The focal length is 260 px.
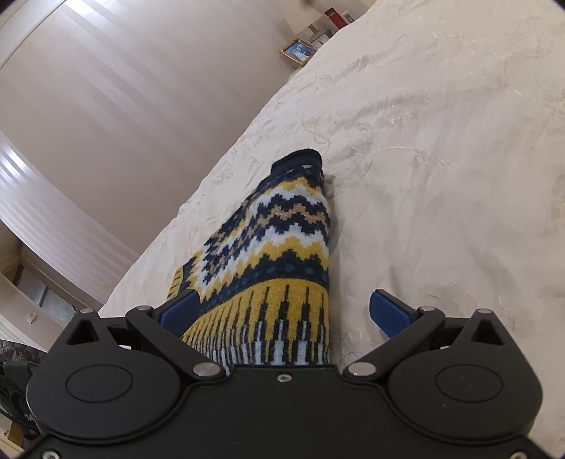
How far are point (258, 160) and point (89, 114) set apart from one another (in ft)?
3.705

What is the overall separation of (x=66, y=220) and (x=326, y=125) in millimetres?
1437

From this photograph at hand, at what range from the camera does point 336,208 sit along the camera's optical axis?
8.01 inches

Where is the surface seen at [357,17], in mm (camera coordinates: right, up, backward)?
(335, 1056, -901)

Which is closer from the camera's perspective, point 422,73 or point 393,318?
point 393,318

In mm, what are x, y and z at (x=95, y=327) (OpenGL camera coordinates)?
(-64, -30, -68)

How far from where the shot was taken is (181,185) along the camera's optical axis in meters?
1.200

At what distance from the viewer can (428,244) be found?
125 millimetres

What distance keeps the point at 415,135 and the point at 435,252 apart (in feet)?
0.351

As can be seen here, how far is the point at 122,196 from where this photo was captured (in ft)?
3.591

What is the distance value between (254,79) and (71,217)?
1202 mm

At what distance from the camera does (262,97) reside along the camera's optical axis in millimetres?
1238

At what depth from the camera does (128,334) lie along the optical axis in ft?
0.257

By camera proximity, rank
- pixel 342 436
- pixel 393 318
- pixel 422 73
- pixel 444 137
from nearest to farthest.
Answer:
pixel 342 436 < pixel 393 318 < pixel 444 137 < pixel 422 73

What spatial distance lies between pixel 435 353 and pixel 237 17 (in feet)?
5.276

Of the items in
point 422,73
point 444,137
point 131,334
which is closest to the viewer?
point 131,334

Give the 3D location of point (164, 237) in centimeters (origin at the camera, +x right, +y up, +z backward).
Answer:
(-29.7, 0.3, -59.4)

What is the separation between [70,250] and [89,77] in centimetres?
99.6

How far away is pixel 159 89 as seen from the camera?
102.7cm

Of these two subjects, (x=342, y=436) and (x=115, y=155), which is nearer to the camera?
(x=342, y=436)

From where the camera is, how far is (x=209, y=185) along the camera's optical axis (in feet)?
1.883

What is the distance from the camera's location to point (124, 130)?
101.3cm

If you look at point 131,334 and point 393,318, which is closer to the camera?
point 131,334
